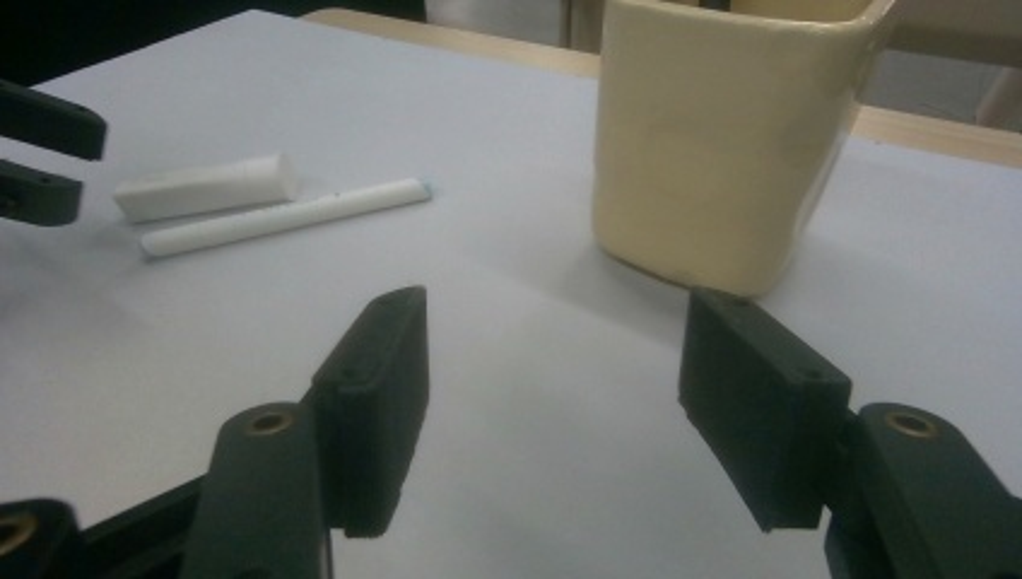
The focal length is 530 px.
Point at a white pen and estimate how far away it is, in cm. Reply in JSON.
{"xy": [283, 218], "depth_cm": 27.2}
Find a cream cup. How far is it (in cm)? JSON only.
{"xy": [724, 133], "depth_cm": 17.0}
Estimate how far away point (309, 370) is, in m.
0.207
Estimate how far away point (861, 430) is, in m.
0.065
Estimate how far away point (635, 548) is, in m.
0.155
